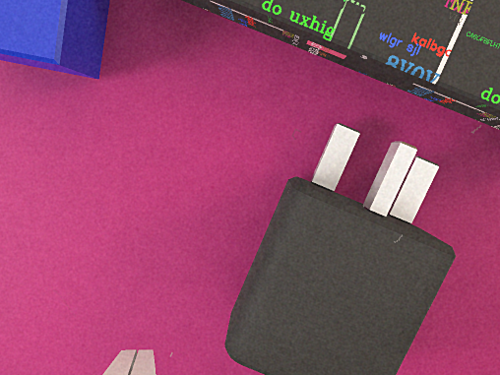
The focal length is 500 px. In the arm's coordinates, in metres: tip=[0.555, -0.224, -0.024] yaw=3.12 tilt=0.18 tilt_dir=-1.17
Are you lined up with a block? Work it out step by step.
Block: pixel (28, 25)
Spot straight below the gripper: (158, 322)
Offset right in the picture ≈ -0.021 m
Offset up in the picture ≈ 0.078 m
Picture right, in the arm's axes = (cos(yaw), sin(yaw)) = (cos(3.12), sin(3.12)) = (-1.000, 0.022)
Picture up, in the arm's axes = (-sin(yaw), cos(yaw)) = (-0.022, -1.000)
Move = offset right × picture right + offset up × picture up = -0.021 × (-1.000, 0.022) + 0.078 × (-0.022, -1.000) = (0.019, -0.078) m
Goal = tip + move = (0.555, -0.224) + (0.019, -0.078) = (0.574, -0.302) m
Length of the move = √(0.019² + (-0.078)²) = 0.080 m
Lined up (within 0.02 m)? 0.080 ≥ 0.02, so no
